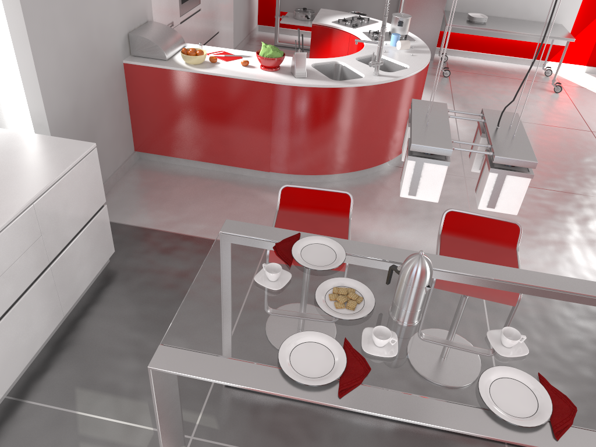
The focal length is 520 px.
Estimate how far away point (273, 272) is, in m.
1.867
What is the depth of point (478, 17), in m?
6.616
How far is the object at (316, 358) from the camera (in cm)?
161.5
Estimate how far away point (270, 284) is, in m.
1.897
